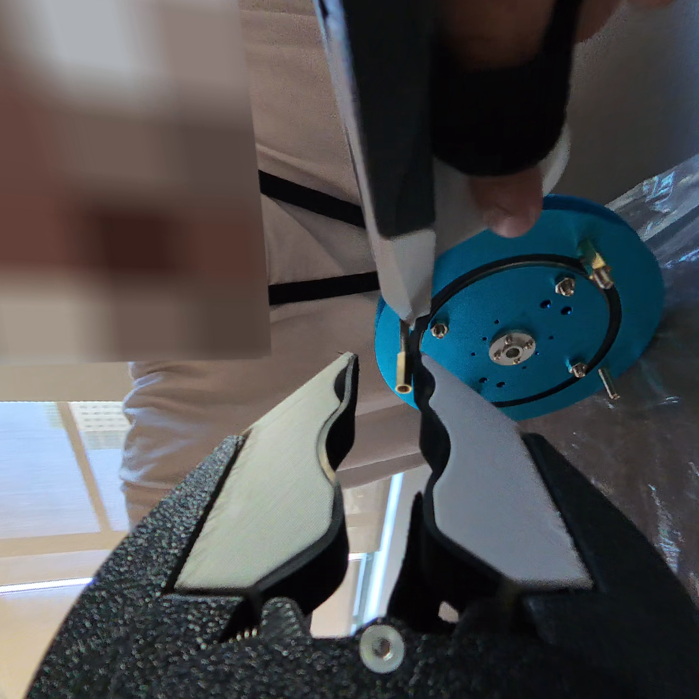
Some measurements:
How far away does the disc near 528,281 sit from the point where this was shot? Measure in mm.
149 millimetres, roughly.

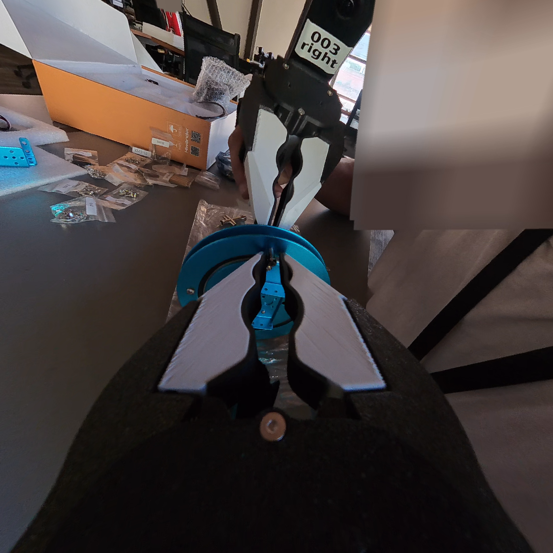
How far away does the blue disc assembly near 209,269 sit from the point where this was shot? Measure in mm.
163 millimetres, roughly.

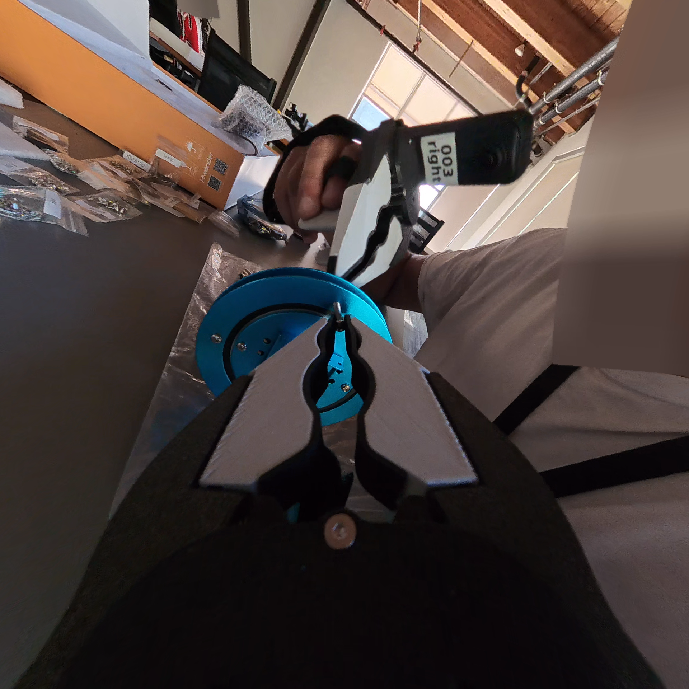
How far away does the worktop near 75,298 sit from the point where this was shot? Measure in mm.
196 millimetres, roughly.

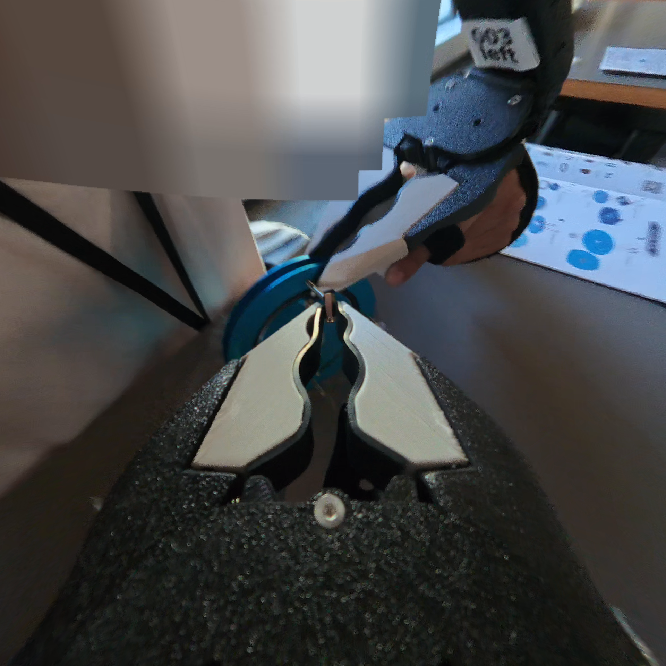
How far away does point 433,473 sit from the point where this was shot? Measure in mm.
62 millimetres, roughly.

